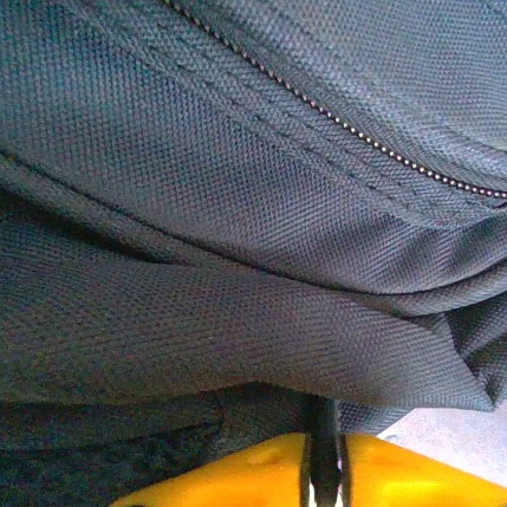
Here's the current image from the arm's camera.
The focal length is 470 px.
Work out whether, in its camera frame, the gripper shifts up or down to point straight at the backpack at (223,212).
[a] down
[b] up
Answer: [b]
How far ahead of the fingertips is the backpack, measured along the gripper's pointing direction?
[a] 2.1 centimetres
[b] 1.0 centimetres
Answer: [b]
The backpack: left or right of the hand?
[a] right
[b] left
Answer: [b]
